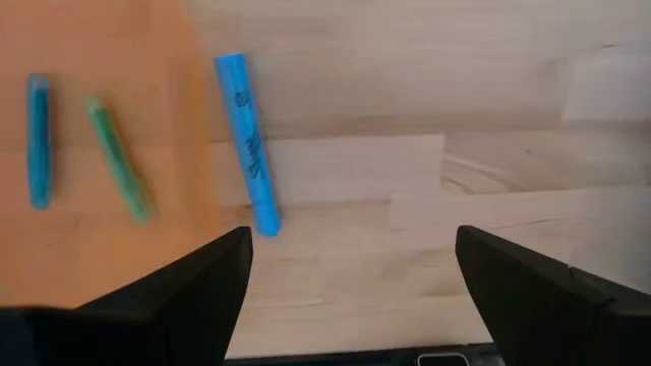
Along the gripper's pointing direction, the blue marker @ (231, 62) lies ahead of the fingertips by 104 mm.
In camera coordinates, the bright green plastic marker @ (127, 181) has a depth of 224 mm.
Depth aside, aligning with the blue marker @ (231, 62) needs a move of 66 mm left and 58 mm up.
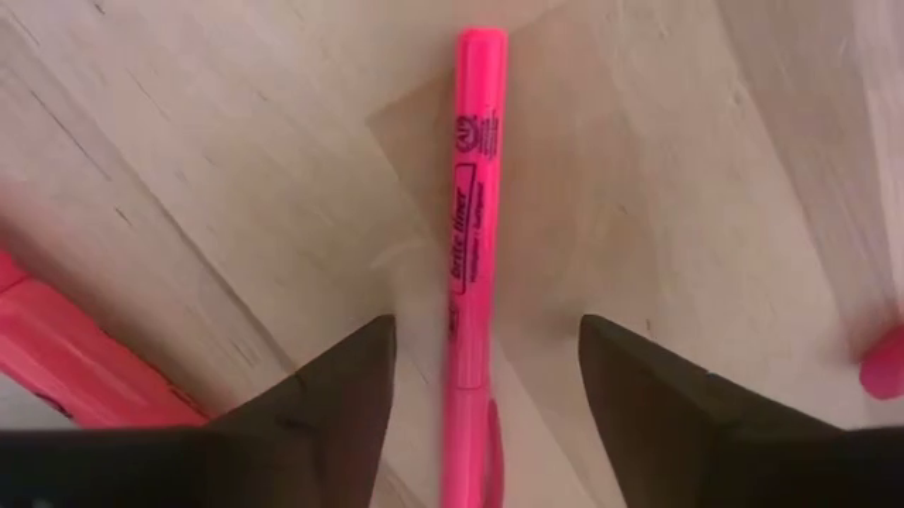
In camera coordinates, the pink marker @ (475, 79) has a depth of 85 mm.
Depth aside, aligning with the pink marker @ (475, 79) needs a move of 5 mm left and 57 mm up.
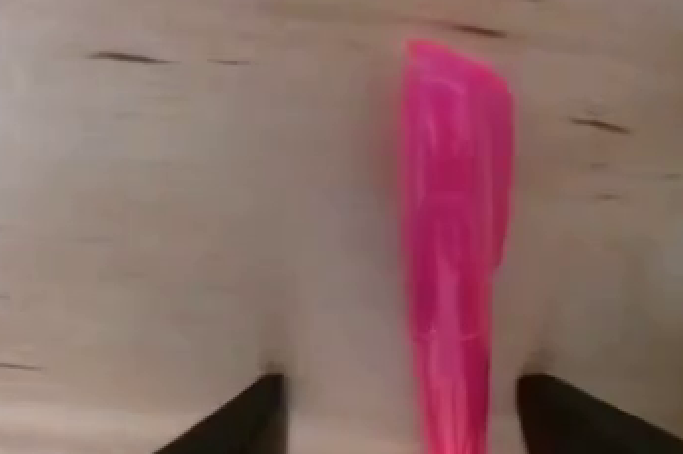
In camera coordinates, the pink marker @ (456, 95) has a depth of 72 mm.
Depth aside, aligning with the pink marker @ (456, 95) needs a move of 1 mm right and 52 mm up.
